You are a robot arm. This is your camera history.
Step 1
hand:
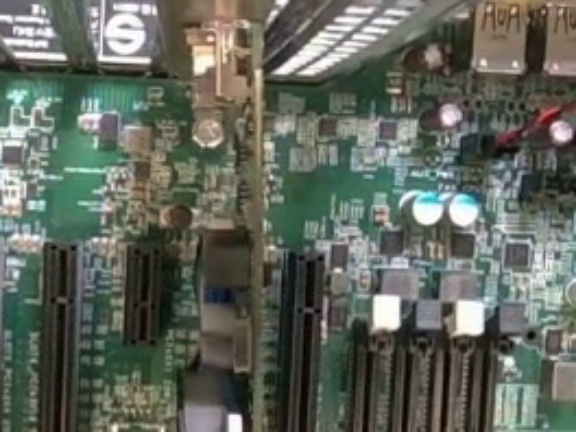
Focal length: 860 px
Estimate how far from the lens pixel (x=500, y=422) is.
9.3 in or so.
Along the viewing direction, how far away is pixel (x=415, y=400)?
I'd estimate 9.1 in.
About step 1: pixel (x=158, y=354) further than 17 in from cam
no
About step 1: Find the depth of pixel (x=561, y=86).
It's roughly 9.2 in from the lens.
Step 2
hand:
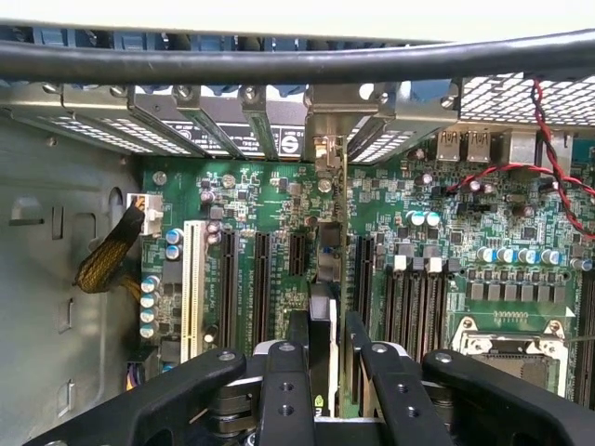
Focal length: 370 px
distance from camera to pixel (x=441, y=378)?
3.8 in from the camera.
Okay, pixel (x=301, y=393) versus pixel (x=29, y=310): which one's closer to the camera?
Pixel (x=301, y=393).
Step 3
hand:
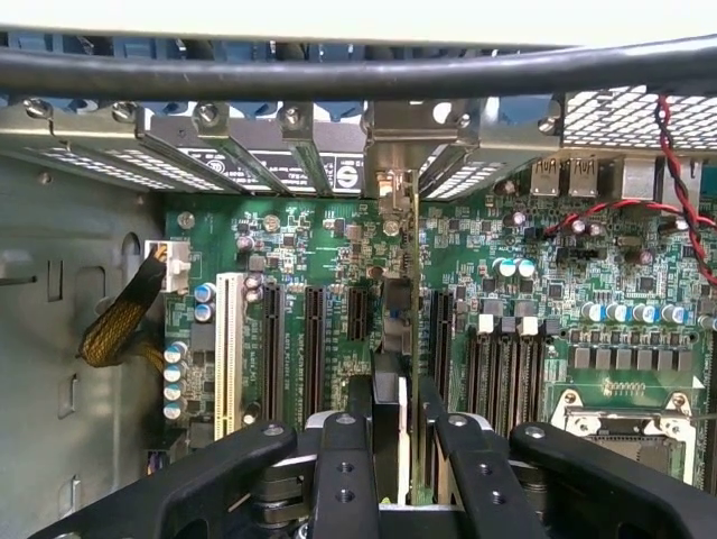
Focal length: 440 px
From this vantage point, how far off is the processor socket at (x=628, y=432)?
I'd say 8.7 in.
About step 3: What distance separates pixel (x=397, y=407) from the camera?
I'd say 5.1 in.
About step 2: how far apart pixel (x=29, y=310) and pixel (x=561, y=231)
I get 11.2 in.
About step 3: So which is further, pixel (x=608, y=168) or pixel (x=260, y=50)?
Pixel (x=608, y=168) is farther.
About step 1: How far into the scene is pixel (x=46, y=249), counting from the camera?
I'd say 8.3 in.
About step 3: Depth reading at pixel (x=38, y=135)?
It's roughly 4.1 in from the lens.
